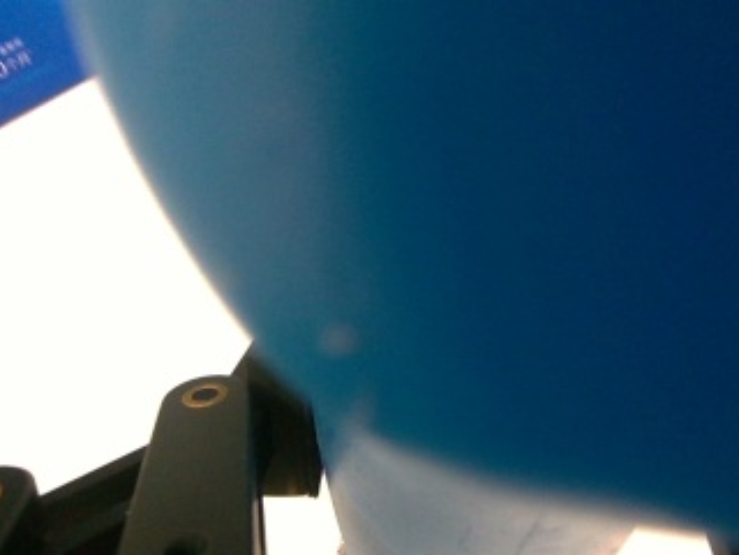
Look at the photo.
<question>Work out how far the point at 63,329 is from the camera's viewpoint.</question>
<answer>254 mm.</answer>
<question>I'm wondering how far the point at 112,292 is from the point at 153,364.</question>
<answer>50 mm.</answer>
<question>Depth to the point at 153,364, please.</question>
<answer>239 mm.</answer>
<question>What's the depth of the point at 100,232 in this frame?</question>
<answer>284 mm.</answer>
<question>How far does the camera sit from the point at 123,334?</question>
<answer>249 mm.</answer>
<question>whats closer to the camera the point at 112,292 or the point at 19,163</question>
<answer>The point at 112,292.</answer>
